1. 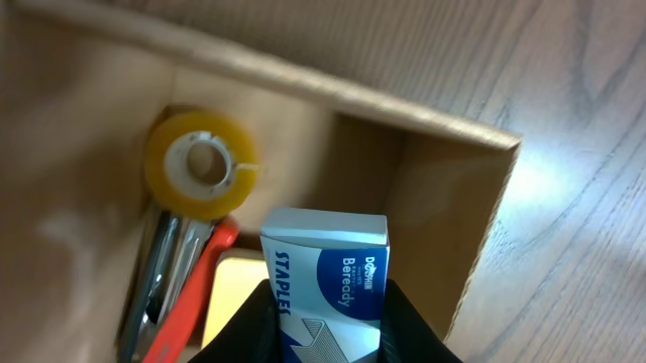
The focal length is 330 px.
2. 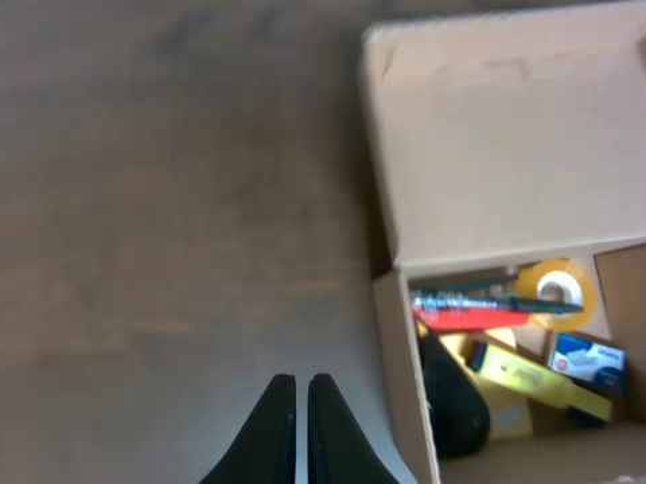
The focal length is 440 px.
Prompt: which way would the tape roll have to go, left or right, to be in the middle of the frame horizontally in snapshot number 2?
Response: left

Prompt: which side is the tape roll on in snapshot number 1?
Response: left

